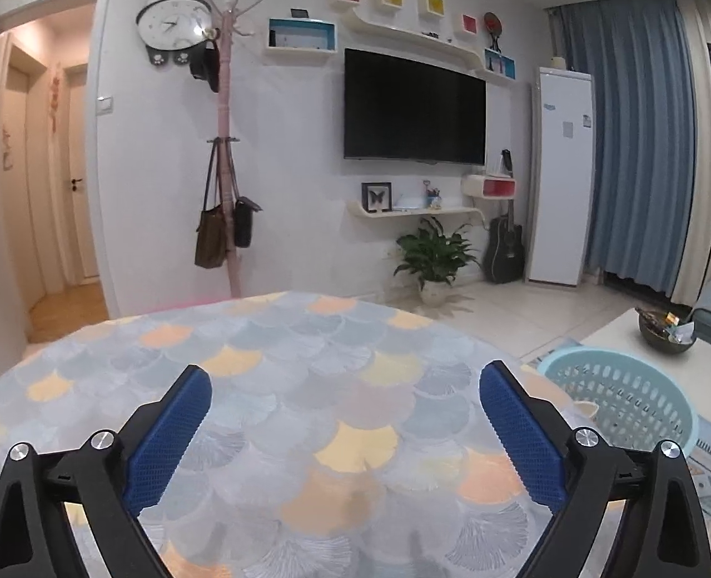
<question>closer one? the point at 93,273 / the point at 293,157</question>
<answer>the point at 293,157</answer>
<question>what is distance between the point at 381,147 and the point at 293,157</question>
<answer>1.6 ft</answer>
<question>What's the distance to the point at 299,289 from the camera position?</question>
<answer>6.2 ft</answer>
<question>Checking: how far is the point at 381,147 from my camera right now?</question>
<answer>5.7 ft</answer>
